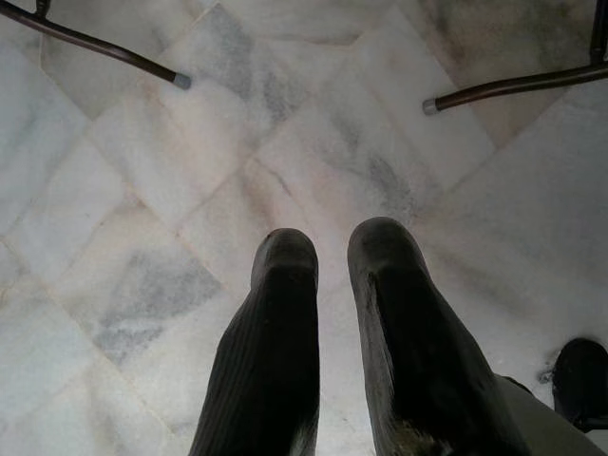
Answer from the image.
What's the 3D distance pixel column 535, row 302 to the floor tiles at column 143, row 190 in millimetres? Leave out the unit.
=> 705
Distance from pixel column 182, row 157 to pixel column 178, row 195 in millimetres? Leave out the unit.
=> 72
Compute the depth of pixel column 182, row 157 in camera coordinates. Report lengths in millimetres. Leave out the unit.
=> 729
